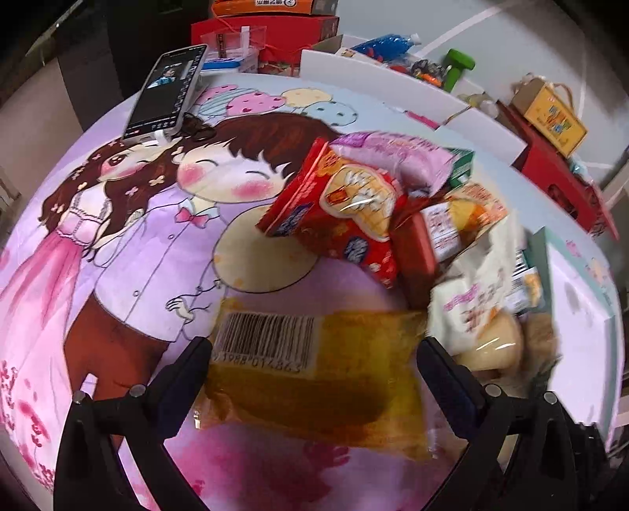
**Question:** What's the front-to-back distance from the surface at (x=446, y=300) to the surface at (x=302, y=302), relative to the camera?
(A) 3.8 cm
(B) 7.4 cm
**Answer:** A

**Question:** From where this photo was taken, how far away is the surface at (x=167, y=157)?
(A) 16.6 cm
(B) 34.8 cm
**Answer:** A

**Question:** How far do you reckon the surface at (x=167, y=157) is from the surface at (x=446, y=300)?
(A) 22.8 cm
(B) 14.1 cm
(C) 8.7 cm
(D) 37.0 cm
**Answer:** A

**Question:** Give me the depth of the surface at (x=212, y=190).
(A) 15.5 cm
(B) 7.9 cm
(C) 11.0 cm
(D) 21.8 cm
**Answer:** A

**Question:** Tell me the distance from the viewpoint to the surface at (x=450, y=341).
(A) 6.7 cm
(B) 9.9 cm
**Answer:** B

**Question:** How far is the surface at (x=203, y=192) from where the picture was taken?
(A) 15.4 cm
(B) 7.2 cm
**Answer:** A

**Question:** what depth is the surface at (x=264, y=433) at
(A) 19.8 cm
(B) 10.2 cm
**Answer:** B

